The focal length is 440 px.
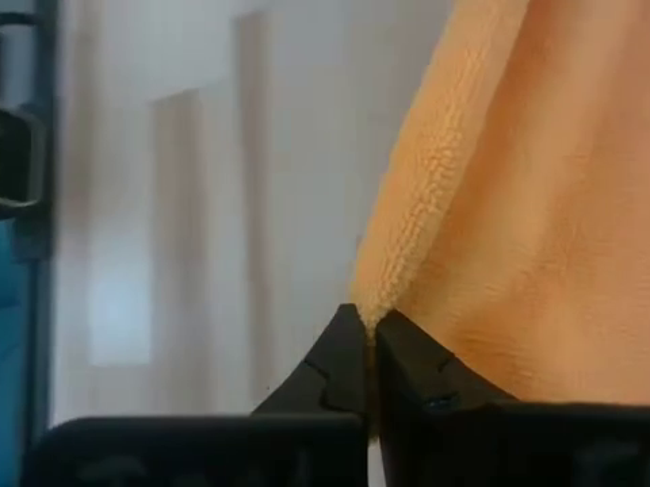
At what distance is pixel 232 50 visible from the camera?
0.589 feet

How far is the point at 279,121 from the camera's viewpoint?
168mm

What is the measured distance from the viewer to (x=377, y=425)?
0.09 meters

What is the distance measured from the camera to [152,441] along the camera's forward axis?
0.04 metres

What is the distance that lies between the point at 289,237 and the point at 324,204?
1.7cm

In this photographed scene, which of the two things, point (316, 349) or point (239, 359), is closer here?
point (316, 349)

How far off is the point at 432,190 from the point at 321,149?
0.184 ft

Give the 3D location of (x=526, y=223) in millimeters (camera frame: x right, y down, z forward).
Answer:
(55, -5, 121)

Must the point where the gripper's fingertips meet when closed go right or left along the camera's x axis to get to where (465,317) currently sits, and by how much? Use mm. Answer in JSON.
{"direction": "right", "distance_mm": 30}

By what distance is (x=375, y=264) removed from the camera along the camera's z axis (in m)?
0.11

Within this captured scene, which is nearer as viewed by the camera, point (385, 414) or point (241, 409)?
point (385, 414)

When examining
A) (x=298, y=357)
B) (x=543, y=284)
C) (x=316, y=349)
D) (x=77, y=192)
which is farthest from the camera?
(x=77, y=192)

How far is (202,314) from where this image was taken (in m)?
0.17

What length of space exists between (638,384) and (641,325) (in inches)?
0.58

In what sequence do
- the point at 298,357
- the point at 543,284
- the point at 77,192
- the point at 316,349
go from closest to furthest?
the point at 316,349 < the point at 543,284 < the point at 298,357 < the point at 77,192

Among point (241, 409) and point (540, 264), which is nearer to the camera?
point (540, 264)

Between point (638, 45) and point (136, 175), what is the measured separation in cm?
18.2

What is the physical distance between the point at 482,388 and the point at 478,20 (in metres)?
0.10

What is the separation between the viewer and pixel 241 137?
0.17 metres

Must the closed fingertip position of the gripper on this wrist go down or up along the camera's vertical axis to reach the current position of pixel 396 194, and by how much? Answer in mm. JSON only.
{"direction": "up", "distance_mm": 32}

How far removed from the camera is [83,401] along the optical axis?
0.18 meters

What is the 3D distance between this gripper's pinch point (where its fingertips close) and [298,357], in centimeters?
5.1

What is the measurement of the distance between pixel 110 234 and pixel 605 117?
185 mm

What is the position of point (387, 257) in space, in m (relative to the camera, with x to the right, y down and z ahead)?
(0.016, 0.004, 0.114)

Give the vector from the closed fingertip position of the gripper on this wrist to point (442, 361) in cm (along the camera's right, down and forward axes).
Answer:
(1.2, 0.1, -3.5)

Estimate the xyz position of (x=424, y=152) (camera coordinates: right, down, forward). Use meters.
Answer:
(0.026, -0.024, 0.119)

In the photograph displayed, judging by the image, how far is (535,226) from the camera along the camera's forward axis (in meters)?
0.12
